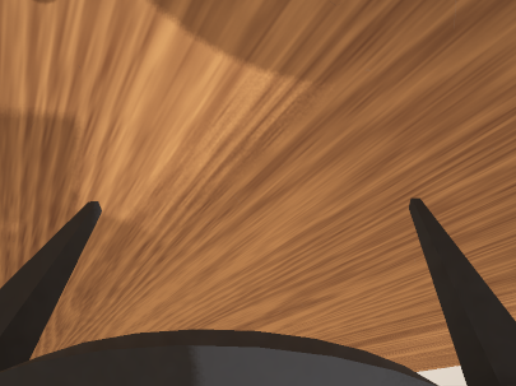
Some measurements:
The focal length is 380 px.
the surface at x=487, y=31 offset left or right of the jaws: 3.1 inches to the right.
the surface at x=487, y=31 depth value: 5.2 inches.
